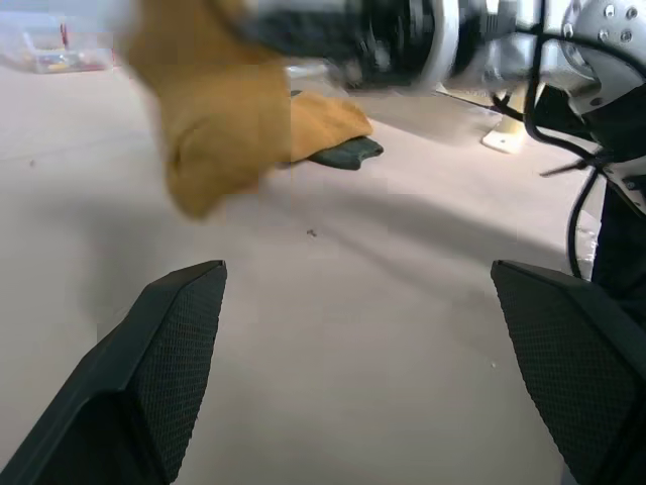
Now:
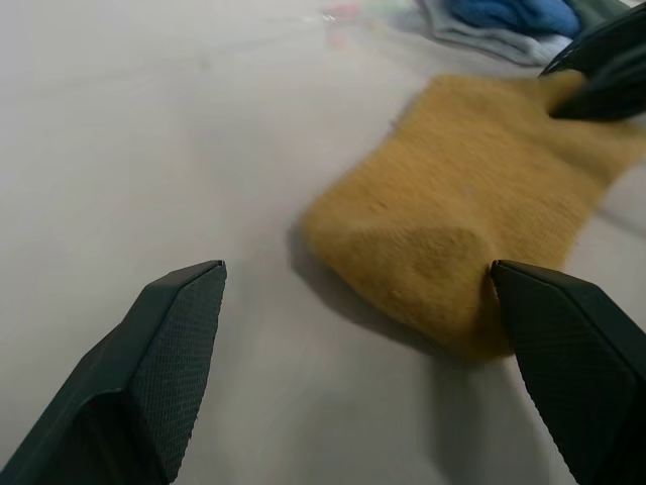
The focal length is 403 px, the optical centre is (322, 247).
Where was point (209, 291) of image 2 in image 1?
on the gripper
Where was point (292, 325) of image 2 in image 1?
[54, 306]
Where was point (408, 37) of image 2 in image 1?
hidden
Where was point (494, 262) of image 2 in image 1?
on the gripper
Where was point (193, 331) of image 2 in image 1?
on the gripper
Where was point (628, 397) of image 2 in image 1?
on the gripper
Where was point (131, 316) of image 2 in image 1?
on the gripper
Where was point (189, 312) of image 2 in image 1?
on the gripper
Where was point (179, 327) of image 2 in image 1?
on the gripper
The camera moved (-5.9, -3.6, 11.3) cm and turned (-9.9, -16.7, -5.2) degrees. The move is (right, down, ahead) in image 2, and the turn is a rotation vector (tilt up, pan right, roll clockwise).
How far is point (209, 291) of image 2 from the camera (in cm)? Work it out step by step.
Match in image 1: it moves with the camera, so can't triangulate
Depth by eye ≈ 8.8 cm
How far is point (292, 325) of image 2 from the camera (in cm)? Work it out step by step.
Match in image 1: (54, 306)
Lens distortion: small
Without the rotation = (54, 306) rotated by (9.9, 16.7, 5.2) degrees = (200, 216)
Disparity in y = 216 − 325 = -109 px
Pixels from centre = 216 − 247 = -31 px
Depth = (focal length × move down − pixels from centre × move ahead) ÷ disparity = (403 × (-3.6) − (-31) × 11.3) ÷ (-109) = (-1450.8 − (-350.3)) ÷ (-109) = -1100.5 ÷ (-109) = 10.1 cm
